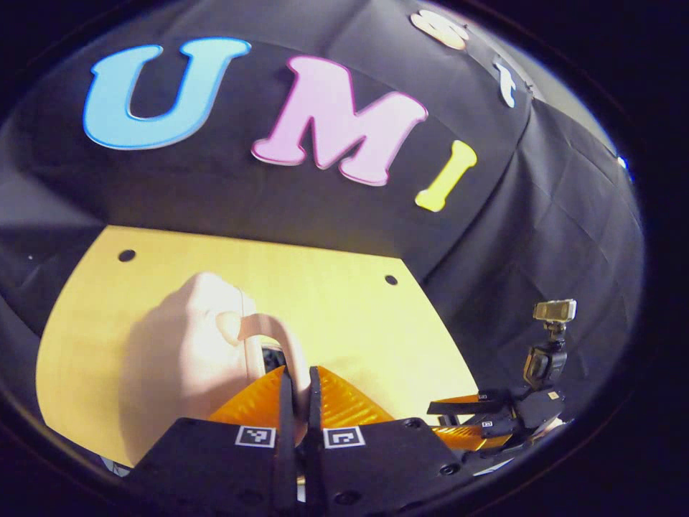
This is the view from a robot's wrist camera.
Please estimate how far the spot at [330, 365] lies from the spot at [181, 233].
(A) 24.2 inches
(B) 125.8 inches
(C) 72.6 inches
(D) 41.9 inches
A
Give the 3D distance separating the spot at [344, 156] and the spot at [415, 218].
(A) 10.5 inches
(B) 15.4 inches
B
If I'm looking through this camera, how far away is the spot at [415, 218]?
(A) 16.6 inches
(B) 30.8 inches
(C) 57.1 inches
B
